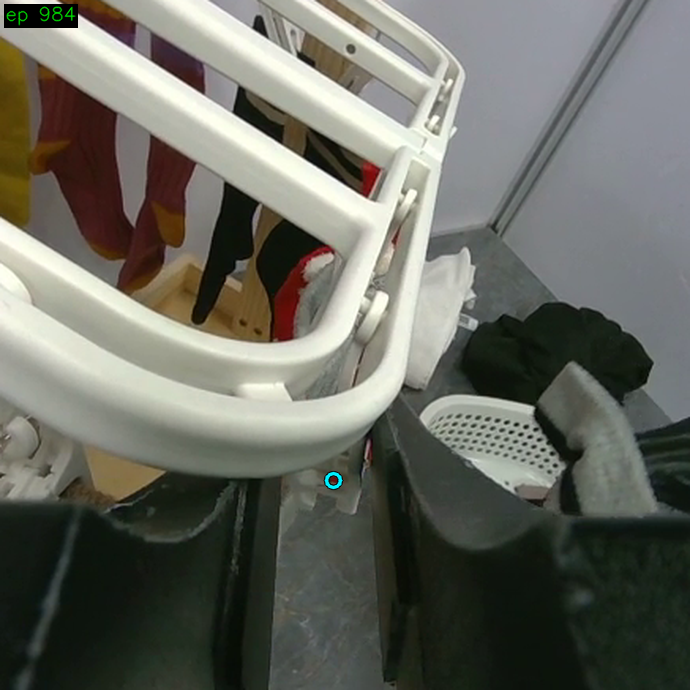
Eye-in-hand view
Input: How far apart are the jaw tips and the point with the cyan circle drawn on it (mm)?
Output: 23 mm
